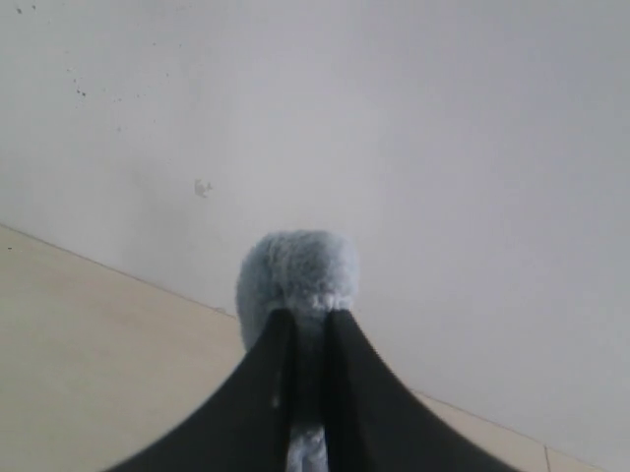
Please identify which of point (545, 54) and the towel at (295, 269) is nearest the camera.
Answer:
towel at (295, 269)
Quick sanity check: point (530, 211) more than 40 inches out from the camera? (Y/N)
Answer:
N
For this image, determine the depth of point (275, 133). Use inches. Leave out the unit.
Answer:
27.8
i need the depth for point (198, 419)
Use inches. Leave out the unit.
Answer:
2.8
Find the depth of point (231, 314). Use inches. Leave out the unit.
Answer:
34.9
Please tell me the depth of point (22, 123) as seen from the camera. Use inches. Leave out the unit.
Answer:
32.9
Distance of point (111, 161) from camera < 60 inches? (Y/N)
Answer:
Y
